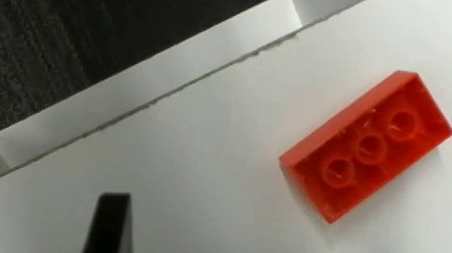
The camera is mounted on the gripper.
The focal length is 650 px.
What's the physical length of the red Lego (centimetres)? 6.6 cm.
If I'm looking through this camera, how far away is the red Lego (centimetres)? 27.6 cm.
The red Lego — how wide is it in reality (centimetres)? 3.6 cm.
